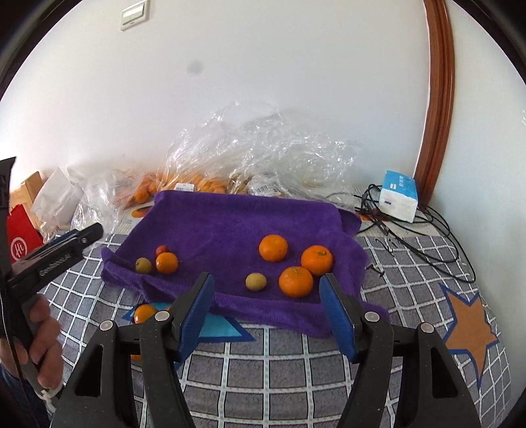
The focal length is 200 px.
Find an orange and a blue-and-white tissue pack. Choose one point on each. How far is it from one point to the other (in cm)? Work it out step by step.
Orange: pixel (273, 247), depth ~ 27.4 cm
Blue-and-white tissue pack: pixel (398, 200), depth ~ 35.7 cm
Difference across the image ~ 27.9 cm
Depth difference = 35.7 - 27.4 = 8.3 cm
Distance = sqrt(difference across the image**2 + depth difference**2) = sqrt(27.9**2 + 8.3**2) = 29.1 cm
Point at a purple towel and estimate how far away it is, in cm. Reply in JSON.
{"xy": [214, 233], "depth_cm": 33.2}
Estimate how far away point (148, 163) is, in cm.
47.8
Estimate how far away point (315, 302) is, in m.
0.230
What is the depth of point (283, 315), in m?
0.201
